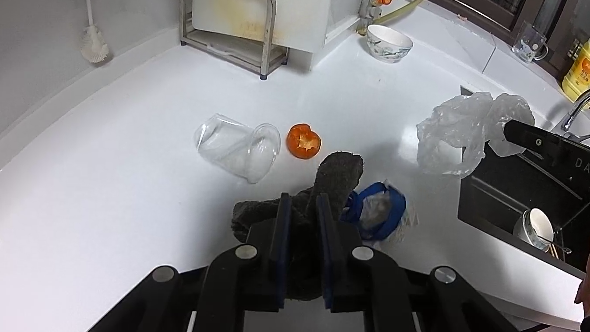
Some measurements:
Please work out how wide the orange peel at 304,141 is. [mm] 42 mm.
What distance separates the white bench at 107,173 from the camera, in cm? 26.6 cm.
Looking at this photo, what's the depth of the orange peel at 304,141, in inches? 13.2 in.
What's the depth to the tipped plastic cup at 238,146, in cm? 34.2 cm.
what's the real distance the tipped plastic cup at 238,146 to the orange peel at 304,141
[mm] 86 mm.
